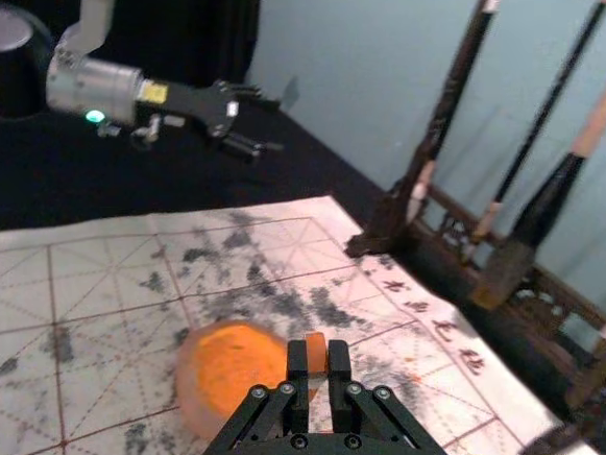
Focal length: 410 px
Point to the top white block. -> The camera can't see the top white block from here.
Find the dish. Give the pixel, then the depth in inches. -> <240, 366>, 12 inches
